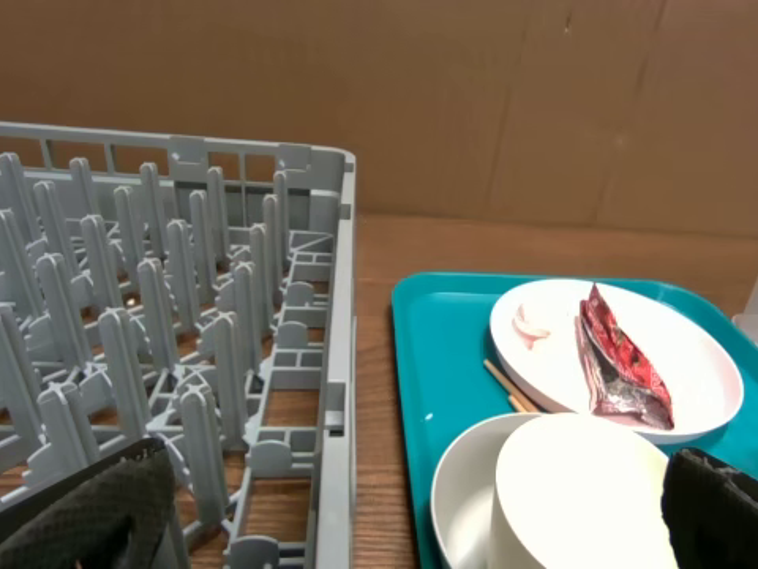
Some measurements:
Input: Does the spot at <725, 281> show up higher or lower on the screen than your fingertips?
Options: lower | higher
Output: higher
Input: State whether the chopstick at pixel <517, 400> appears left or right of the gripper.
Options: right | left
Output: right
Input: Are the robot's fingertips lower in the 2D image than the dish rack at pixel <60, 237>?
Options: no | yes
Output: yes
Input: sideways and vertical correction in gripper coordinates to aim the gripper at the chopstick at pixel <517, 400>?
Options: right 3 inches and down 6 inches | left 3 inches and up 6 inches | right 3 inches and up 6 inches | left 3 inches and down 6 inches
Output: right 3 inches and down 6 inches
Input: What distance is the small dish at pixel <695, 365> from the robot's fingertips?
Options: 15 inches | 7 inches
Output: 15 inches
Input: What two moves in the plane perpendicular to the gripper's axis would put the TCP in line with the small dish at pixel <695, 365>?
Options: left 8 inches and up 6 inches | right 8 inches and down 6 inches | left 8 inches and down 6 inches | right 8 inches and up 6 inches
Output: right 8 inches and down 6 inches
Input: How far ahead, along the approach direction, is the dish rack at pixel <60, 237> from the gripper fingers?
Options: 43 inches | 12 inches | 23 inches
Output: 12 inches
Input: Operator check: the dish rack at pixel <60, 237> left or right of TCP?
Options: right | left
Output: left
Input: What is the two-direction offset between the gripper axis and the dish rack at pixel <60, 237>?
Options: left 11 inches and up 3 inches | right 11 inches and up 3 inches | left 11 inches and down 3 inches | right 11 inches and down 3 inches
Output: left 11 inches and down 3 inches
